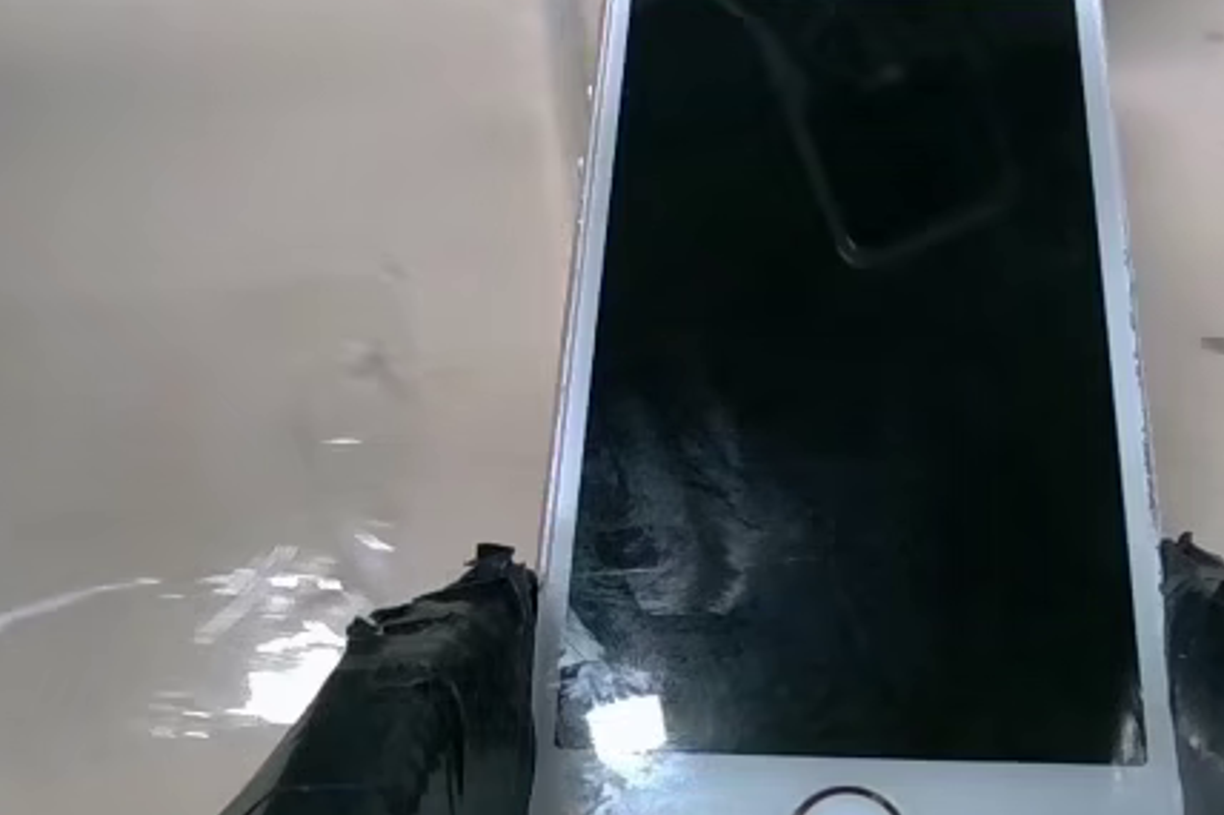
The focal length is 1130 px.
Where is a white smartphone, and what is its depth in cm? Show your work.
Location: (856, 376)
Opposite edges: (555, 414), (1144, 428)
Size in pixels = sqrt((1144 - 555)**2 + (428 - 414)**2) = 589 px
True size ~ 5.5 cm
Distance = focal length * true size / size in pixels = 1130 * 5.5 / 589 = 10.6 cm
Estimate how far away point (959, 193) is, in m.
0.11
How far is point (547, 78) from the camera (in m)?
0.15
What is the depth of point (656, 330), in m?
0.11
